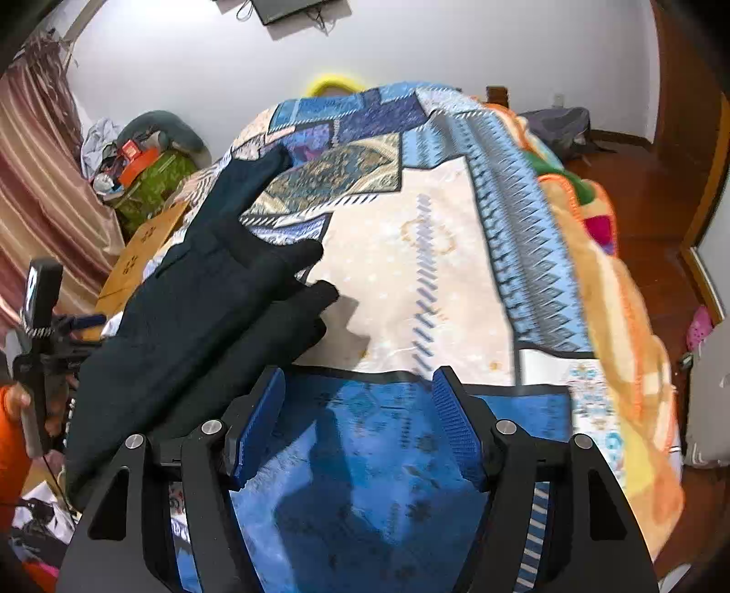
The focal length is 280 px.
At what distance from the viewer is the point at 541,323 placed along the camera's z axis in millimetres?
190

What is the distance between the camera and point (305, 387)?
0.536 feet

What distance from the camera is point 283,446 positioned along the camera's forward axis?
0.449 feet

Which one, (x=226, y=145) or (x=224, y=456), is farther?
(x=226, y=145)

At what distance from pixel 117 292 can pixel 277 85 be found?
125.2 cm

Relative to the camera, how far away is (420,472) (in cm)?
12.3

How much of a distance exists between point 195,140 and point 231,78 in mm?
448

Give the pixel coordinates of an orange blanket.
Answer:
(611, 282)

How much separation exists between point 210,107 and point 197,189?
78.3 centimetres

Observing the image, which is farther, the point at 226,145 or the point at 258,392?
the point at 226,145

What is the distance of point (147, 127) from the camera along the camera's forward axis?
3.329 ft

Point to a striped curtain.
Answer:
(37, 173)

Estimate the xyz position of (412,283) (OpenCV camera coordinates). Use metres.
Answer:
(0.040, -0.014, 0.201)

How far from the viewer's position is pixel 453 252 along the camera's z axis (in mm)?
237

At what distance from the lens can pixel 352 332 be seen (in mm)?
189

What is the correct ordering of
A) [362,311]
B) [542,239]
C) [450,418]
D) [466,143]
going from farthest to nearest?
[466,143] > [542,239] > [362,311] > [450,418]

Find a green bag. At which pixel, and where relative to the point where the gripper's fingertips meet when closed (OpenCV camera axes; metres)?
(150, 182), offset (-1.143, -0.702, 0.989)

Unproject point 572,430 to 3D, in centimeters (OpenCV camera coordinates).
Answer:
(13.4, 7.9, 12.3)

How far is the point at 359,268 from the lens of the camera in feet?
0.750

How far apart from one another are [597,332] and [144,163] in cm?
183.1

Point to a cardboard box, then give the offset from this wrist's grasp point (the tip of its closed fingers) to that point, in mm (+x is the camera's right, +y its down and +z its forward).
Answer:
(136, 255), offset (-707, -191, 548)

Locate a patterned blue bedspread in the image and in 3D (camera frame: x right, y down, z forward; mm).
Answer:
(410, 255), at (43, -40, 225)
